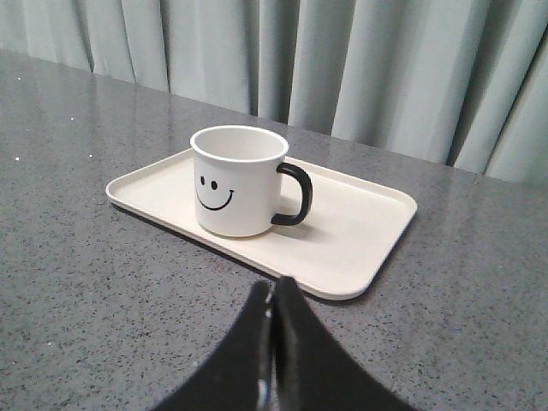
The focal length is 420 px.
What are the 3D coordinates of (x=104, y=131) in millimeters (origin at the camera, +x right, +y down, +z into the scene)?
(-255, -98, 650)

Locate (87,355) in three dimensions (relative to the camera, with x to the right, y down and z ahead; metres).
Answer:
(-0.123, 0.107, 0.285)

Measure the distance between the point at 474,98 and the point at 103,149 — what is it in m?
0.532

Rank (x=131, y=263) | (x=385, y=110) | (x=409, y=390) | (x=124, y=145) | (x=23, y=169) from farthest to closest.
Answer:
(x=385, y=110)
(x=124, y=145)
(x=23, y=169)
(x=131, y=263)
(x=409, y=390)

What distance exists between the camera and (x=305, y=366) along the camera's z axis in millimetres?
72

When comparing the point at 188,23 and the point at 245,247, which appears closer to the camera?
the point at 245,247

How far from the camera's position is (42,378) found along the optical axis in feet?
0.880

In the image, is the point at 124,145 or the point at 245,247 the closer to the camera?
the point at 245,247

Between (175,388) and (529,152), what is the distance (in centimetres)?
53.9

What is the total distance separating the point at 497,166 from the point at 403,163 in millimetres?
126

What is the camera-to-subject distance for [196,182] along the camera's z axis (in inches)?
15.95

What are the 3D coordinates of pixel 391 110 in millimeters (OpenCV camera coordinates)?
(191, -136, 672)

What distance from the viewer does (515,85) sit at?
1.802ft

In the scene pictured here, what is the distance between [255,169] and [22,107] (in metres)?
0.545

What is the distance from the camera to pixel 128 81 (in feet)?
2.972

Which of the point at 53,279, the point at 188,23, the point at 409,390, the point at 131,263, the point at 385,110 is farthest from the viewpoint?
the point at 188,23

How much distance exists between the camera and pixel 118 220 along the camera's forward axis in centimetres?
43.3

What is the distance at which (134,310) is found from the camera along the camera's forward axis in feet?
1.066

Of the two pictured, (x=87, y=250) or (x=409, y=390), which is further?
(x=87, y=250)

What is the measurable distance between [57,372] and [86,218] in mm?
190

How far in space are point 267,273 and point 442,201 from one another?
0.273 m

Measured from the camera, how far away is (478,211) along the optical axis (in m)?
0.511

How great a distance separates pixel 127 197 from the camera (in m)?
0.472
